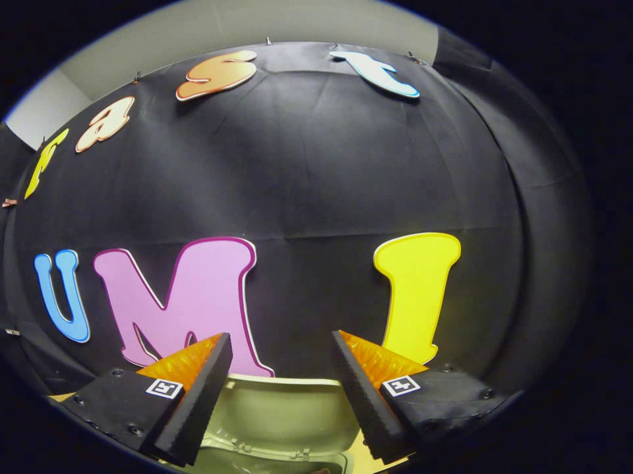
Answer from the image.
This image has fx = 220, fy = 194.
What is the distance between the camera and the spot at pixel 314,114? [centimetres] 28.9 centimetres
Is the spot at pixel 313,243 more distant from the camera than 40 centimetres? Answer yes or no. no
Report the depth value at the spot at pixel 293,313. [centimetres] 26.7 centimetres
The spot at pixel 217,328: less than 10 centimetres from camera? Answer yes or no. no
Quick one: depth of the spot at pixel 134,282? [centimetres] 23.9 centimetres
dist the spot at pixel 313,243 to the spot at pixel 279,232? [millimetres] 47 millimetres
